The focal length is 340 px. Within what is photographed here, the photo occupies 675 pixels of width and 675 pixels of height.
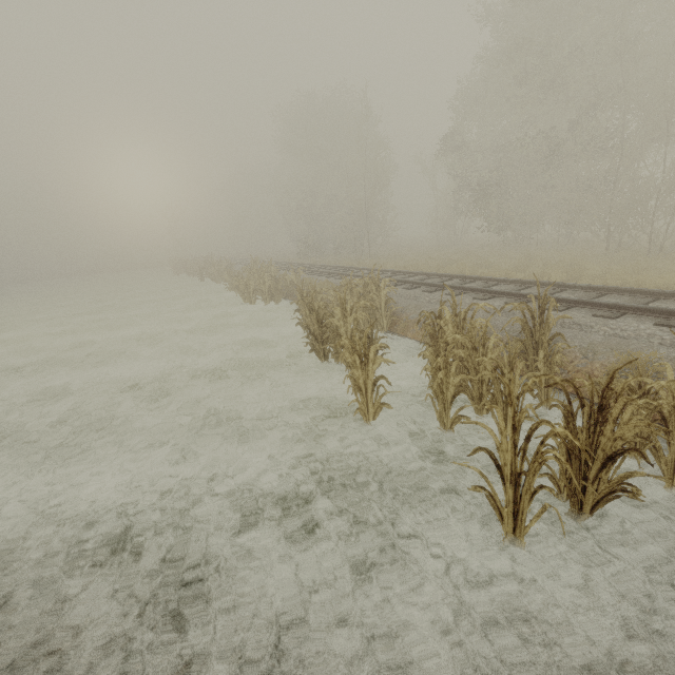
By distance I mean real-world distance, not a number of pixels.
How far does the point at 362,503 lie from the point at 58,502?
13.8ft

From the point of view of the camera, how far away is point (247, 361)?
9.39 meters

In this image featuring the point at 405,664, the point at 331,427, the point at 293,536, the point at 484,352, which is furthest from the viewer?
the point at 331,427

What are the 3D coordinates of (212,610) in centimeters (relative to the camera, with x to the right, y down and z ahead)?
(-114, 250, 309)

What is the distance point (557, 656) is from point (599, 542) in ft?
4.18

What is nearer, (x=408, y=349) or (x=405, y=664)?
(x=405, y=664)

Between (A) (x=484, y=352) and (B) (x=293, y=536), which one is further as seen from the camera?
(A) (x=484, y=352)

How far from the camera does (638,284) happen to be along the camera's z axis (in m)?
9.74

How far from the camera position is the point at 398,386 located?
6988mm

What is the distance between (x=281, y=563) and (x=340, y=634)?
900 millimetres

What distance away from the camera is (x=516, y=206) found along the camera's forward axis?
21.4 meters

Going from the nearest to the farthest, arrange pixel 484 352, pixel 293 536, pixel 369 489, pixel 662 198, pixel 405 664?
pixel 405 664 → pixel 293 536 → pixel 369 489 → pixel 484 352 → pixel 662 198

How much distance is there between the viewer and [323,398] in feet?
22.6

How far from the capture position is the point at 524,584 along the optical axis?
3.03m

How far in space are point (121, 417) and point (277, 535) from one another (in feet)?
16.1

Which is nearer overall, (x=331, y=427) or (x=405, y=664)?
(x=405, y=664)

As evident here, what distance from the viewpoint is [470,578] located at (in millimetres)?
3137

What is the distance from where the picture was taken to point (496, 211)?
2097cm

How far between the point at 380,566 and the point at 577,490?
6.83 ft

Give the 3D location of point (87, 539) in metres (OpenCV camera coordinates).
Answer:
(-2.97, 2.39, 4.00)

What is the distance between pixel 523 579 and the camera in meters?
3.08

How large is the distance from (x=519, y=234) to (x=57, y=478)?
25269 mm
